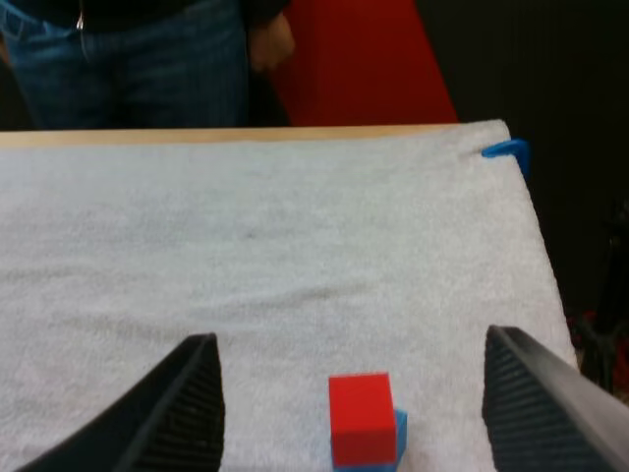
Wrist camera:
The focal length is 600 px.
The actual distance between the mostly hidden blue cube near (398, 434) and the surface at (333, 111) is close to 77.8cm.
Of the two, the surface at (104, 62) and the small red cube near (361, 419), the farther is the surface at (104, 62).
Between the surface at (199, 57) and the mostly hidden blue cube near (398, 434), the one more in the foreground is the mostly hidden blue cube near (398, 434).
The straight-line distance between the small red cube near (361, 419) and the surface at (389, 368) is 12.1cm.
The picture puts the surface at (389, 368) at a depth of 47.6cm.
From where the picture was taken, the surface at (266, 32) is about 90.9cm away.
